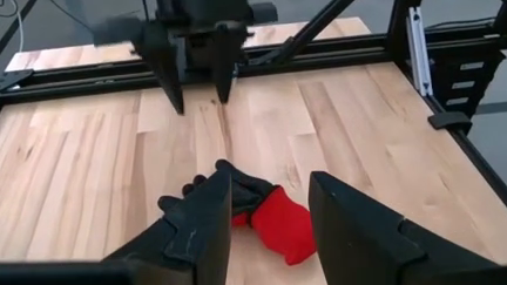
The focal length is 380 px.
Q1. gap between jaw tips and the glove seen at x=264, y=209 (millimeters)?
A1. 327 millimeters

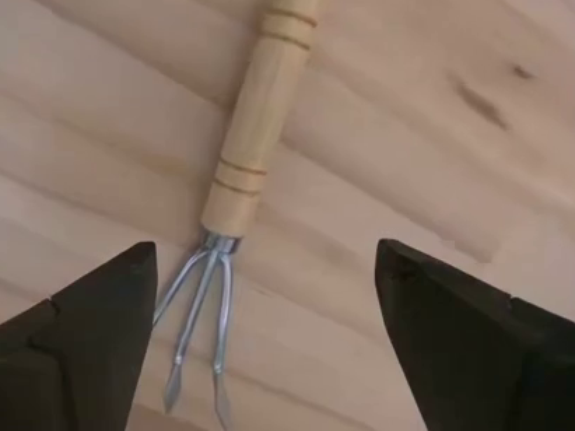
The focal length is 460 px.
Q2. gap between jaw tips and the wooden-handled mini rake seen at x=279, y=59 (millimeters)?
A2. 72 millimeters

